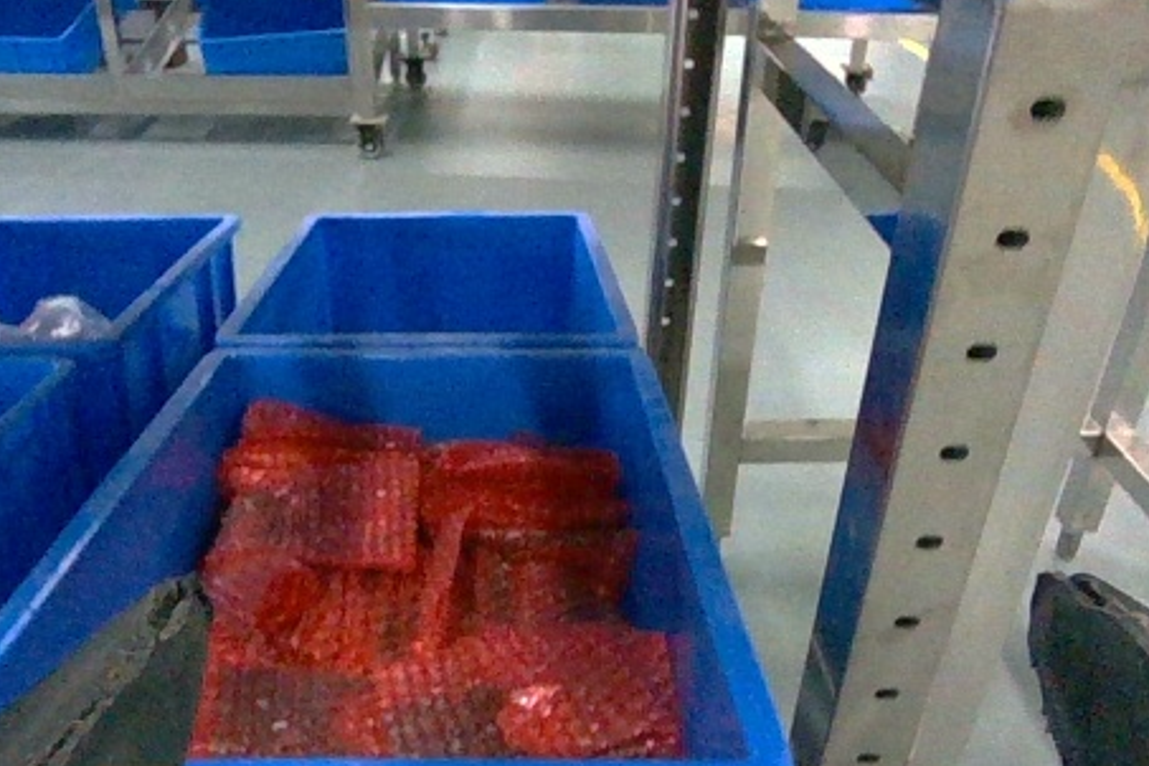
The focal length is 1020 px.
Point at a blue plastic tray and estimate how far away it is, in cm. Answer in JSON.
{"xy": [399, 277], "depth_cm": 125.9}
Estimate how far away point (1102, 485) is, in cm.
125.7
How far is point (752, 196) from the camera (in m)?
1.024
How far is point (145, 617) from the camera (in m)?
0.090
